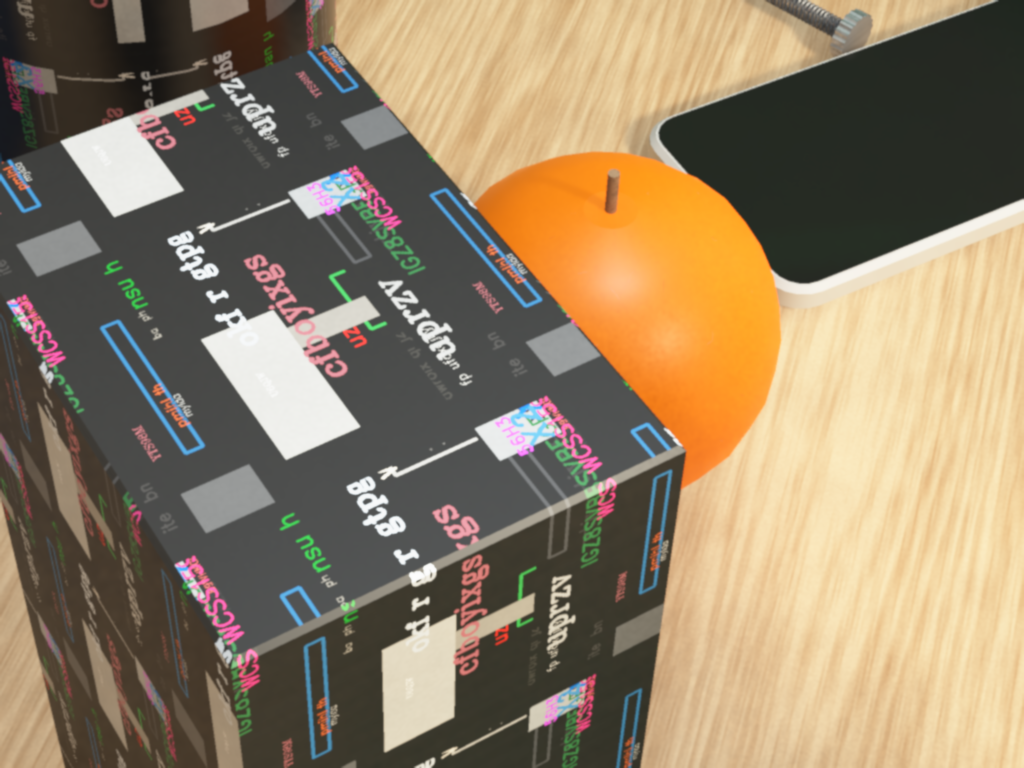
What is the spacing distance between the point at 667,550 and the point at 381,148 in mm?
72

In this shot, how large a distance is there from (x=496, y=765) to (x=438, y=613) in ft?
0.149

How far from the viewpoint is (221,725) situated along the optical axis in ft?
0.879

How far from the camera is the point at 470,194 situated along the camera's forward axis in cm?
54.4

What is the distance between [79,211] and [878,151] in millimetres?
295

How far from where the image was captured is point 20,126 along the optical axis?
0.437 m

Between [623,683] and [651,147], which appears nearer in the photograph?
[623,683]

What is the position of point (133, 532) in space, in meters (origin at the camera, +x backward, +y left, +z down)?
(-0.269, 0.048, 0.019)

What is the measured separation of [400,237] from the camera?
0.975 ft

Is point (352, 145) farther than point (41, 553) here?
No

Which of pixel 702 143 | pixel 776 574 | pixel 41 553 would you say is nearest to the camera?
pixel 41 553

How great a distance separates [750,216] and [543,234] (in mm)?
109

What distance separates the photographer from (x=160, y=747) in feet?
1.028

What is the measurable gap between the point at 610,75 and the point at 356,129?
0.273 metres

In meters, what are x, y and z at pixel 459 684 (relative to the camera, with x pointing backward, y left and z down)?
(-0.283, 0.007, 0.040)

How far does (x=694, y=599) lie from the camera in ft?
1.516

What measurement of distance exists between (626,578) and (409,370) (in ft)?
0.135

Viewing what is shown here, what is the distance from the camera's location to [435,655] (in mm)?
274

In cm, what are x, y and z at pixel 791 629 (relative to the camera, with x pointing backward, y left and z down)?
(-45.8, -6.0, 5.3)

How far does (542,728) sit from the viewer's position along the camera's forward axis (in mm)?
305

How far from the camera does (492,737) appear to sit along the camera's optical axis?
0.978ft

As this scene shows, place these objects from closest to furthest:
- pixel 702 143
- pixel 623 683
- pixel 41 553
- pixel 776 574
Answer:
pixel 623 683 → pixel 41 553 → pixel 776 574 → pixel 702 143

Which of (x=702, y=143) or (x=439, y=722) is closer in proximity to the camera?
(x=439, y=722)
